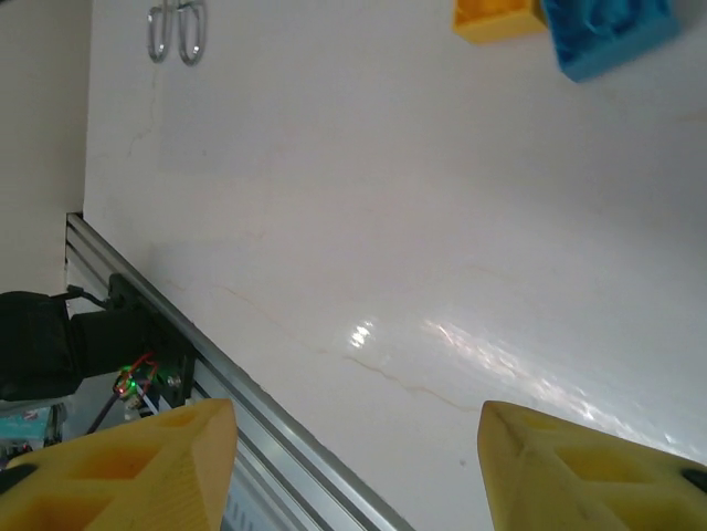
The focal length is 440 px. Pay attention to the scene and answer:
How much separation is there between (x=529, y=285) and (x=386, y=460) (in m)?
0.129

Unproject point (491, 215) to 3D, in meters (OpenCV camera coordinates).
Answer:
(0.061, -0.022, 0.188)

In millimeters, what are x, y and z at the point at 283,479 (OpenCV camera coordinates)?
(-49, 153, 310)

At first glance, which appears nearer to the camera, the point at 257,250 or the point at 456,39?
the point at 456,39

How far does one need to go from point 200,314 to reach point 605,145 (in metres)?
0.327

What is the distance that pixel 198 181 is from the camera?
1.201ft

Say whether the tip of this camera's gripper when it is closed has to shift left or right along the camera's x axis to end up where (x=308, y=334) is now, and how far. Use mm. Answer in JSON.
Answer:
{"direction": "left", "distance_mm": 29}

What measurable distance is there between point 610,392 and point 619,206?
0.068 meters

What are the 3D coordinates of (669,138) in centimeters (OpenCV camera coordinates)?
(10.6, -4.2, 14.3)

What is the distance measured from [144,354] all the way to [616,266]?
0.411 metres

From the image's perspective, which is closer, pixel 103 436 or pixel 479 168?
pixel 103 436

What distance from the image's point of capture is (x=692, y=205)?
0.459 feet

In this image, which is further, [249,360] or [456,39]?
[249,360]

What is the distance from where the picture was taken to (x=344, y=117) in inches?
9.64

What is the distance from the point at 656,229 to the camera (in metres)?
0.147

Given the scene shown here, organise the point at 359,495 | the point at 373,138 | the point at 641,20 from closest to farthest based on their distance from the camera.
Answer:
the point at 641,20, the point at 373,138, the point at 359,495

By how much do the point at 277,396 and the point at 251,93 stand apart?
0.215m

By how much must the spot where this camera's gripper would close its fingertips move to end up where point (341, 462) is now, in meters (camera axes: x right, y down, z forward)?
(-0.007, 0.087, 0.171)

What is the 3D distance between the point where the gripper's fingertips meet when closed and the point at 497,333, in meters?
0.114

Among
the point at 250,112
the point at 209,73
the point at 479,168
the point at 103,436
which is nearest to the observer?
the point at 103,436

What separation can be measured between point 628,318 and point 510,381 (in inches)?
2.12

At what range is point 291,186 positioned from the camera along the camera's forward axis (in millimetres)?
281

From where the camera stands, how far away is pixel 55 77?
573 millimetres

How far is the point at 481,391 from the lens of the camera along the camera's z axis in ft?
0.645

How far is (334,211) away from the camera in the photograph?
0.255 m

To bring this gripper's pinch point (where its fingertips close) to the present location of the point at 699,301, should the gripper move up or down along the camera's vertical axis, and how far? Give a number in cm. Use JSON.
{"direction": "up", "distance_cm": 2.2}

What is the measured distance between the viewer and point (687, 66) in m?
0.139
